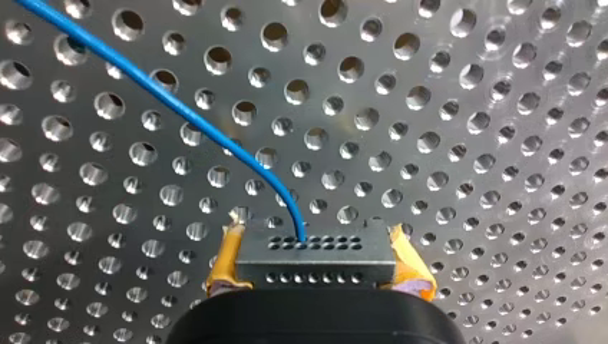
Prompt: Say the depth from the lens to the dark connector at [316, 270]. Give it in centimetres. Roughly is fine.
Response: 11 centimetres

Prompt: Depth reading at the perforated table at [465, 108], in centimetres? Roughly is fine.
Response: 16 centimetres

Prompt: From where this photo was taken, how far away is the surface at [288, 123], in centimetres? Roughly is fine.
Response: 16 centimetres

